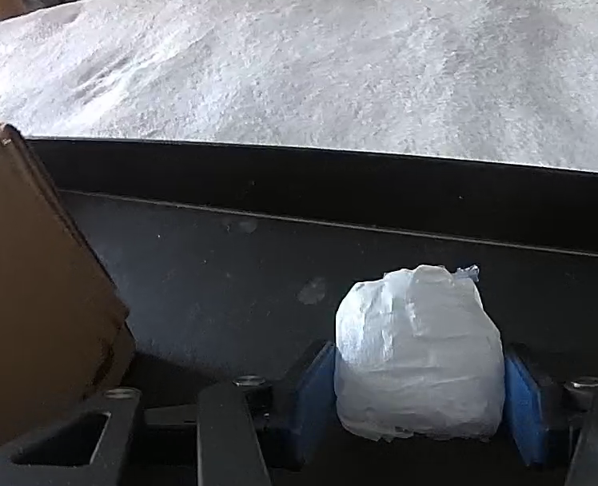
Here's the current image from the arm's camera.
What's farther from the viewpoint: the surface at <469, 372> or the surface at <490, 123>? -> surface at <490, 123>
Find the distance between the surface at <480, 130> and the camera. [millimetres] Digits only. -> 231
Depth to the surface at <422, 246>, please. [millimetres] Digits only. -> 184
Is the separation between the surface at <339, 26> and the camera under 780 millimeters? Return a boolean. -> true
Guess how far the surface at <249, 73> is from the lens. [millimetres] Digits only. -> 322
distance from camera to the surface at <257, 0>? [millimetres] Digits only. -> 390
